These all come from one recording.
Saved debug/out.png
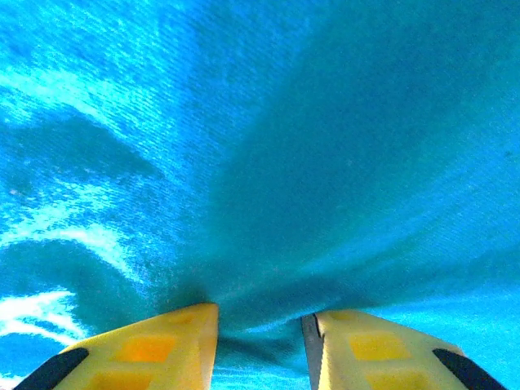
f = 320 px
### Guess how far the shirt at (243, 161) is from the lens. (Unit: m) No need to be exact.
0.06

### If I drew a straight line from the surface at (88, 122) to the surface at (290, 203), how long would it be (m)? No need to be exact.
0.04

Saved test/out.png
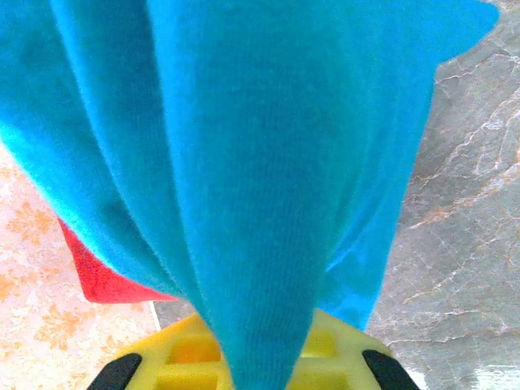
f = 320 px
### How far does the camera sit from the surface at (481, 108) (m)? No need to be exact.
0.25

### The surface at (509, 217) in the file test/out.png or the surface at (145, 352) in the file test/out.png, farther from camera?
surface at (509, 217) in the file test/out.png

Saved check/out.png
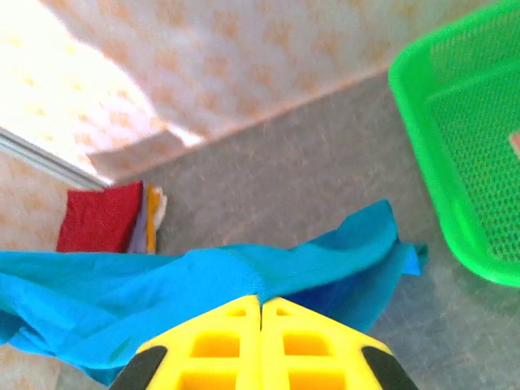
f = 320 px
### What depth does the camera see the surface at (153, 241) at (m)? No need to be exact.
0.71

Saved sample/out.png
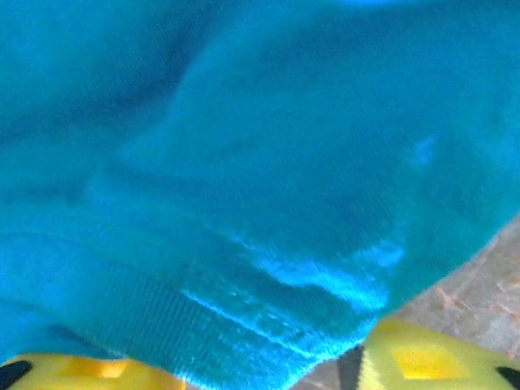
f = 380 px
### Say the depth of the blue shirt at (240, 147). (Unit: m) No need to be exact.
0.06

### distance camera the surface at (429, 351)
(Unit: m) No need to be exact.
0.07

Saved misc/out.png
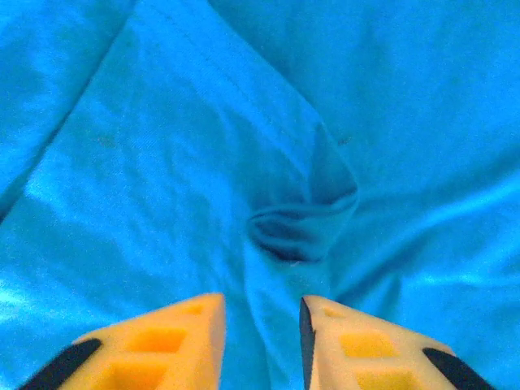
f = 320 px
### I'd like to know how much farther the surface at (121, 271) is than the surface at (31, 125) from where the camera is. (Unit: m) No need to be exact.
0.02

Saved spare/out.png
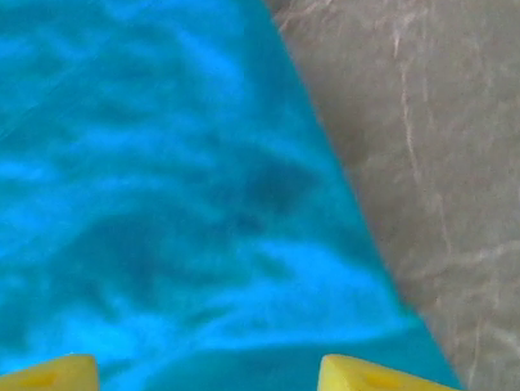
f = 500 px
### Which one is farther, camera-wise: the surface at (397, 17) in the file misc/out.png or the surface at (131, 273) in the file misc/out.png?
surface at (131, 273) in the file misc/out.png

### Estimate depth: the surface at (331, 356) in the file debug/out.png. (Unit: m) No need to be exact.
0.06

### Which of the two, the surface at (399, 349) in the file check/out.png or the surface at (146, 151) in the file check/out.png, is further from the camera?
surface at (146, 151) in the file check/out.png

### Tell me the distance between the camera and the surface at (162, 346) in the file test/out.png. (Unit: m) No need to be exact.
0.06

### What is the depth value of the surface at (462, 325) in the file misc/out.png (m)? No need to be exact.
0.14

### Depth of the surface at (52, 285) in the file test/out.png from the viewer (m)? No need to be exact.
0.42

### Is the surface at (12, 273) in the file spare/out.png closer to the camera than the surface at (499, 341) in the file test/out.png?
Yes.

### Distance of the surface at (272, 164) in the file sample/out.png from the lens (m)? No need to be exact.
0.06

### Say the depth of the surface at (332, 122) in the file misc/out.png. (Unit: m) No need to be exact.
0.11

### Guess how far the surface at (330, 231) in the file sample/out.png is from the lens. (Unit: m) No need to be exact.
0.06

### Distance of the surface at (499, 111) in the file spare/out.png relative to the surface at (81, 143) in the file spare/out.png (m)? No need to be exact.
0.08

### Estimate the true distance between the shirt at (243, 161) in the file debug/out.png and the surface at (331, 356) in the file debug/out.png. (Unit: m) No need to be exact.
0.04

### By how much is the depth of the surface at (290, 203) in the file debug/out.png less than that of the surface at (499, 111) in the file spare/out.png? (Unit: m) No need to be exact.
0.04

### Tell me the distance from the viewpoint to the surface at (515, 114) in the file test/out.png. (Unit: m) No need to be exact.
0.24

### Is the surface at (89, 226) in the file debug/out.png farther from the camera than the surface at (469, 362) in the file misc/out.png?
No.

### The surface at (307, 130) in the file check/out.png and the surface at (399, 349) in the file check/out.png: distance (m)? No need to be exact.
0.42

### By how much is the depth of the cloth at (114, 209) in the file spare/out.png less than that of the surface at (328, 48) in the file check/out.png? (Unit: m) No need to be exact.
0.50

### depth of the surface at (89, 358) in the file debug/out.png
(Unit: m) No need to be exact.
0.06

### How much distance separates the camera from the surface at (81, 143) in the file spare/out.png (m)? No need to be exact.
0.09

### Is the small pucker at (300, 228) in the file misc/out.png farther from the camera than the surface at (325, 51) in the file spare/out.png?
Yes.

